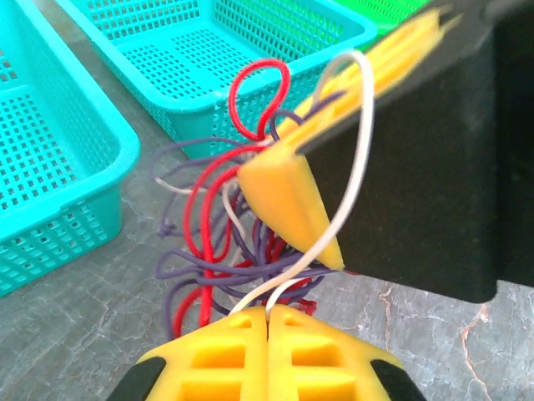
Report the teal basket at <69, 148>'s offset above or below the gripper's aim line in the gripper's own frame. Down: 3.0 centimeters.
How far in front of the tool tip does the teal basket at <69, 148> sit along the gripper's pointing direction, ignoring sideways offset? 27.0 centimeters.
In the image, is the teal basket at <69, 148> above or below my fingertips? Above.
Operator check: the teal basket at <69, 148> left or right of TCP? Left.
